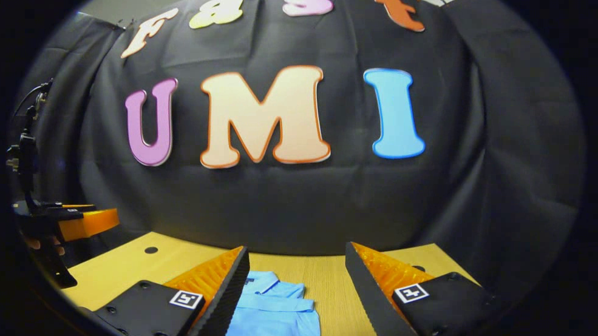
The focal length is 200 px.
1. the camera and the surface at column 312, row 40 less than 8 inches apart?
no
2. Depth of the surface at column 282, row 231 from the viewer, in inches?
about 20 inches
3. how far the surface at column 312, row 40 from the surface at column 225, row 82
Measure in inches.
about 12 inches
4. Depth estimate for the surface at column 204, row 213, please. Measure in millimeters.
about 531 millimeters
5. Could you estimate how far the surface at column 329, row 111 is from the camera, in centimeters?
about 48 centimeters
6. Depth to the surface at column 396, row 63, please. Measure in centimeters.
about 48 centimeters
